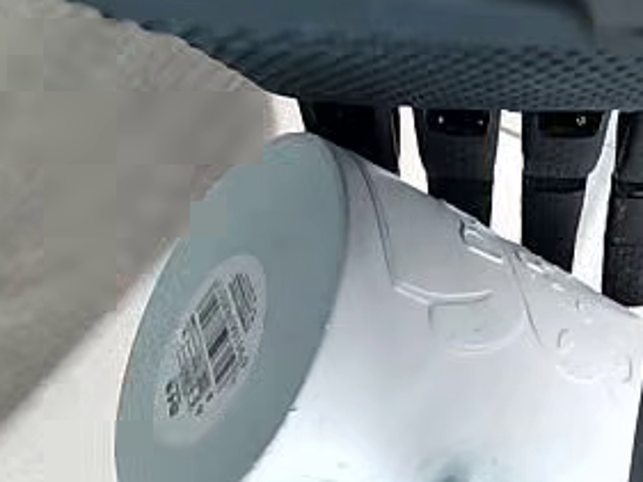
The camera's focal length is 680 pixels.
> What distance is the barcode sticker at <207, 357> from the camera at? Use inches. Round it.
About 4 inches.
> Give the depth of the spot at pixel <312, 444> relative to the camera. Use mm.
91 millimetres, roughly.
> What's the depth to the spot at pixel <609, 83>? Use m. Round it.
About 0.08 metres from the camera.
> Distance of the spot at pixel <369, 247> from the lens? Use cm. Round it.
Approximately 10 centimetres.
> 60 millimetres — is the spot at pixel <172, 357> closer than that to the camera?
No
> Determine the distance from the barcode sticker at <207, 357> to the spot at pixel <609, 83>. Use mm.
Roughly 72 millimetres.
